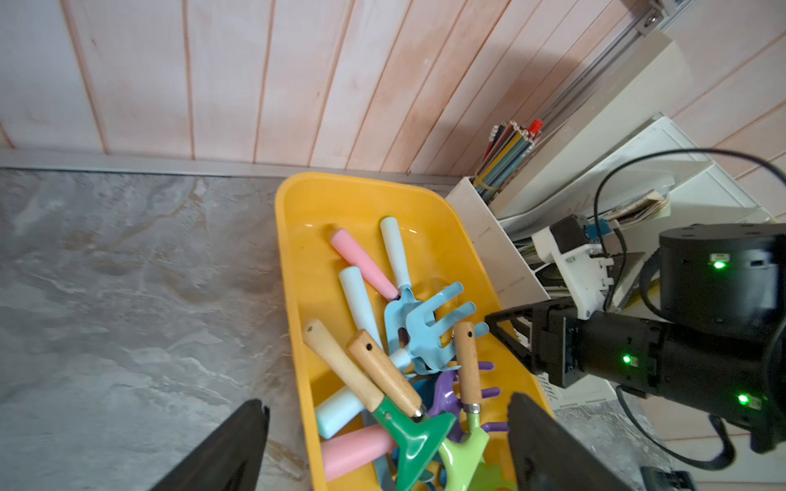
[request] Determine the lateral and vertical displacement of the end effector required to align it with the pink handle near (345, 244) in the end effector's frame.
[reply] left: 0.046m / down: 0.045m
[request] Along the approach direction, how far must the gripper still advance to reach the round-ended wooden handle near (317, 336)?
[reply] 0.110m
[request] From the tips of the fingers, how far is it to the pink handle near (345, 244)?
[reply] 0.226m
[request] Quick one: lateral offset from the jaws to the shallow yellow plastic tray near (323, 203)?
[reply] left: 0.069m
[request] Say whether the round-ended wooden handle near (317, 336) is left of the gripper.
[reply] yes
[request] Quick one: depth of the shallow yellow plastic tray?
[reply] 0.303m
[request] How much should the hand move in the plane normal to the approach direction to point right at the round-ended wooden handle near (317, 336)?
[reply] left: 0.056m / down: 0.073m
